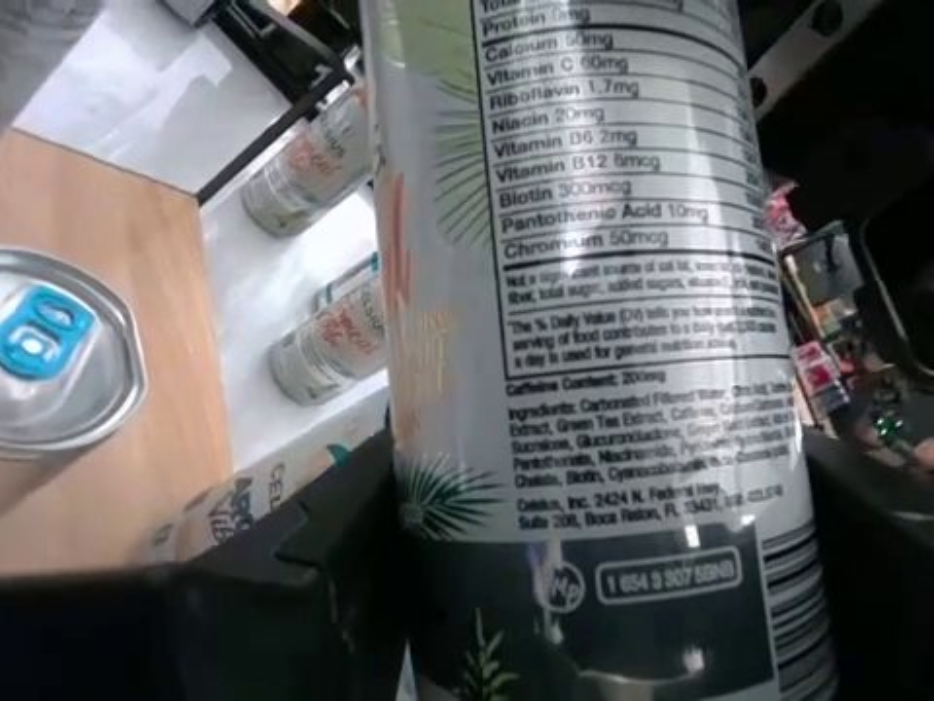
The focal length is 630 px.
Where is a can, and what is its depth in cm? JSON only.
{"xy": [613, 575], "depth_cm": 6.5}
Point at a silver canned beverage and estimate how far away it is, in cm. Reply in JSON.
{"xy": [316, 174], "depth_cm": 45.3}
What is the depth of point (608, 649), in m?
0.064
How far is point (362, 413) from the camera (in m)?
0.211
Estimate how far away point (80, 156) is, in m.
0.330
